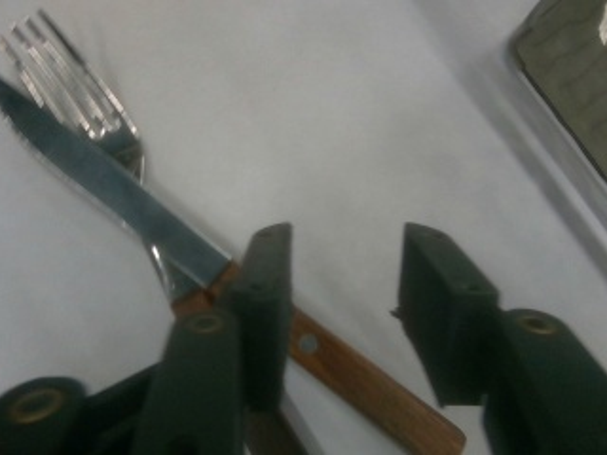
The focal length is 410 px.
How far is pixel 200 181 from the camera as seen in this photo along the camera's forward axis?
0.151 meters

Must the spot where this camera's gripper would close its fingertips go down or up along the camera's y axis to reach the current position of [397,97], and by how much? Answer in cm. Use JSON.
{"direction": "up", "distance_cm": 5.7}

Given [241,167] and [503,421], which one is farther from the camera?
[241,167]

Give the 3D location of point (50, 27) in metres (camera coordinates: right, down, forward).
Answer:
(-0.096, -0.076, 0.156)

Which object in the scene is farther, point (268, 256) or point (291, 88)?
point (291, 88)

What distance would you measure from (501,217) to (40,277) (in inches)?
6.62

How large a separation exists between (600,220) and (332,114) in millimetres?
111

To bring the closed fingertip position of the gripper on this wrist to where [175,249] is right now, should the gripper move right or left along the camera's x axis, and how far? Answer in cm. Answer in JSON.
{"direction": "left", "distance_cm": 5.5}

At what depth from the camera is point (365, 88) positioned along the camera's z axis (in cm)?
15.9

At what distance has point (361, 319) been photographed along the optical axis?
5.80 inches

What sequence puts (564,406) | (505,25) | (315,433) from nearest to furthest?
(564,406)
(315,433)
(505,25)

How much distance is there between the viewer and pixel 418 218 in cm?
15.3

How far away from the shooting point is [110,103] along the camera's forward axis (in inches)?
6.04

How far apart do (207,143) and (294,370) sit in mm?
88

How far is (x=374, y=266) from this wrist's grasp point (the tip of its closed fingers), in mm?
41

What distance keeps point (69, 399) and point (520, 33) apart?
0.601ft

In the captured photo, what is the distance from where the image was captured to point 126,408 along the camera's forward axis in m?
0.063

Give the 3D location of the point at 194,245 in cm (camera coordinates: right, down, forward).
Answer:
(-3.8, 0.6, 14.3)

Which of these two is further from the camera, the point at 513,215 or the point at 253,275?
the point at 513,215

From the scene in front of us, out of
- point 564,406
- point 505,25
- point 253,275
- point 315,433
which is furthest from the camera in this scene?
point 505,25

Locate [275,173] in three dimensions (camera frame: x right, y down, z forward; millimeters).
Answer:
(-10, -20, 153)

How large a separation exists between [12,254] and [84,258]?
0.081ft

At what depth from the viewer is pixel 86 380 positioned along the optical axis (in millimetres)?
141

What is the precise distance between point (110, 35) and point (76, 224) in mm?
73

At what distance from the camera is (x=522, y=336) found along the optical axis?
0.064 metres

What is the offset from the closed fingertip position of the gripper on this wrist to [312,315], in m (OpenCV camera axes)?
(-0.008, 0.025, 0.034)

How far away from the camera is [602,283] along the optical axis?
0.500 ft
